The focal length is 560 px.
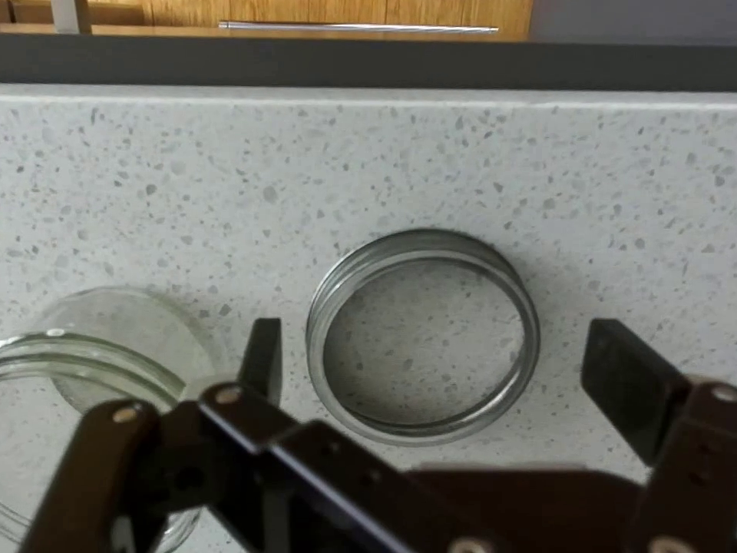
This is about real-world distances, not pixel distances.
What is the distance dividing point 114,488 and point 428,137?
0.15 m

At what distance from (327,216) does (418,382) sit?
8.2cm

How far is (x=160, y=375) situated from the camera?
16.0 centimetres

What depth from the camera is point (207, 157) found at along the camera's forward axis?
18.8 cm

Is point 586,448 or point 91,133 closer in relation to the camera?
point 91,133

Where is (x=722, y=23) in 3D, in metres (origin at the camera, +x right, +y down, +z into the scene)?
(0.164, -0.118, 0.277)

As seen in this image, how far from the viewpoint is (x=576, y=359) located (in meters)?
0.24

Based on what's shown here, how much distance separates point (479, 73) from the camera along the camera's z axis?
0.22m

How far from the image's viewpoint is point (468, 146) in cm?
19.6

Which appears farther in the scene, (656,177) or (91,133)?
(656,177)

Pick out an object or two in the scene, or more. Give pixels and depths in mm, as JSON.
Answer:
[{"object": "lid", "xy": [424, 245], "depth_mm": 202}]

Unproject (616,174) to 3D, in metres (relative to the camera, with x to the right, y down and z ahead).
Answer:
(0.086, -0.036, 0.206)

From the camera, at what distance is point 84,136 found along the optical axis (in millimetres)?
181

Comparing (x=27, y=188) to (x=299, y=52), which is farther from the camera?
(x=299, y=52)

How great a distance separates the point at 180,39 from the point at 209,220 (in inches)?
2.85

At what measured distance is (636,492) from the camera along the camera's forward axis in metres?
0.09

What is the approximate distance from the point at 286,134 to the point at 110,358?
0.297 ft

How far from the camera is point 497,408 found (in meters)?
0.24
